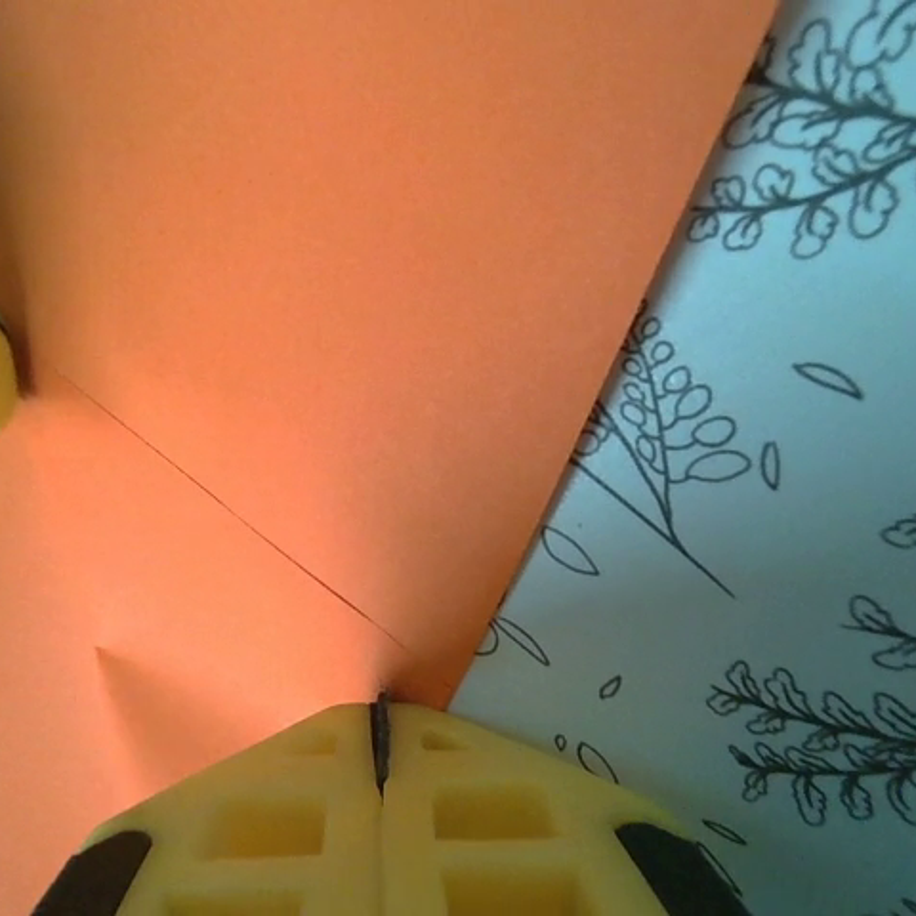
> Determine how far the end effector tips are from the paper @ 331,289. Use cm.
5.6 centimetres
